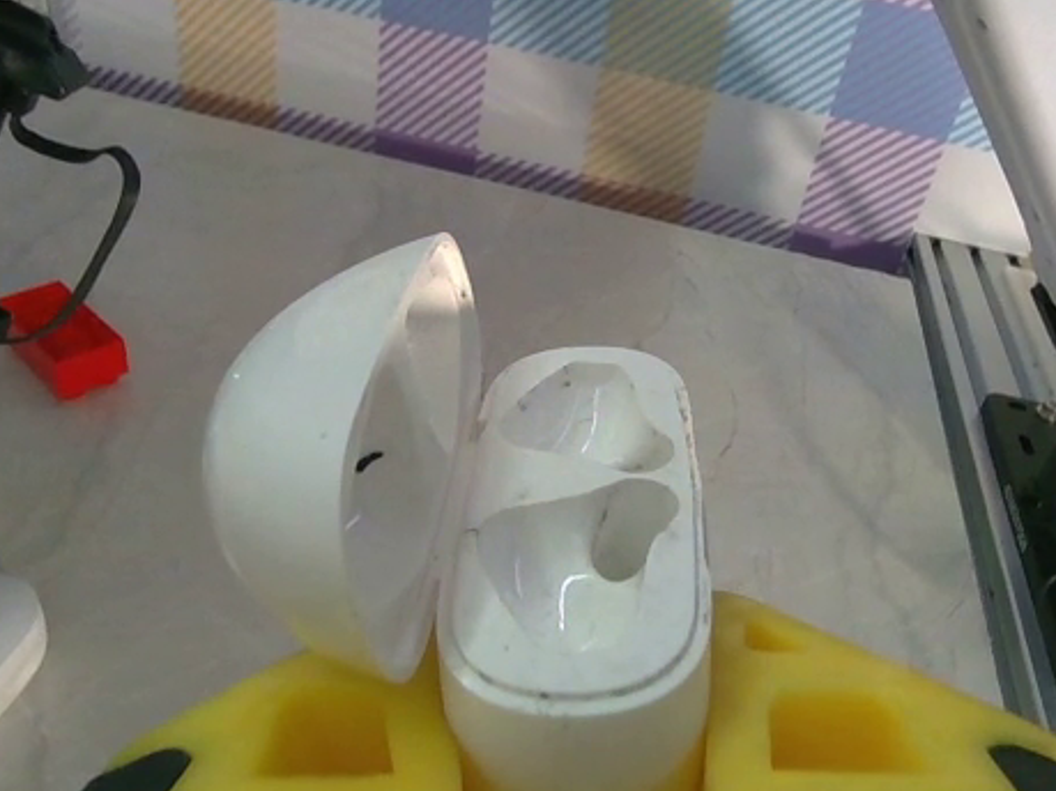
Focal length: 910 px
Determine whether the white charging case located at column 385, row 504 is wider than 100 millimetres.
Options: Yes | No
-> No
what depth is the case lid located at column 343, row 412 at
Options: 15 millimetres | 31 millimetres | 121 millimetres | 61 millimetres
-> 61 millimetres
